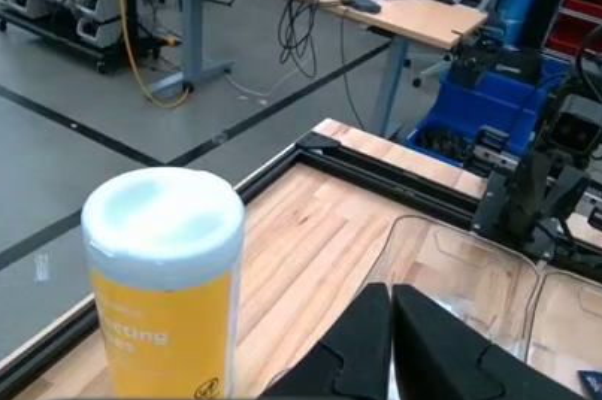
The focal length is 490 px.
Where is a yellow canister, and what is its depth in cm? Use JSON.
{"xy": [162, 214], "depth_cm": 32.5}
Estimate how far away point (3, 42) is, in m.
2.850
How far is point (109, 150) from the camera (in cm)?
222.4
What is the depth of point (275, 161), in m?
0.782
